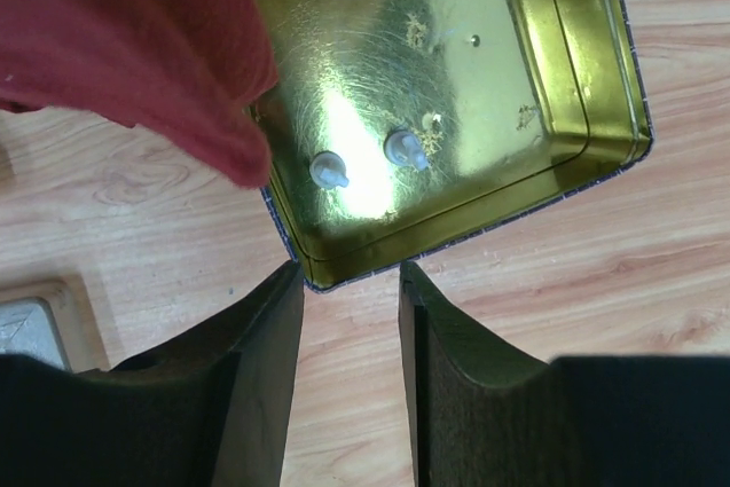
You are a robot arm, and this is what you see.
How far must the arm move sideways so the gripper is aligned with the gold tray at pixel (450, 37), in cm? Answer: Estimate: 4.6 cm to the right.
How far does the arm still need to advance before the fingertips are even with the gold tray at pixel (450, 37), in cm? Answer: 14.5 cm along the approach axis.
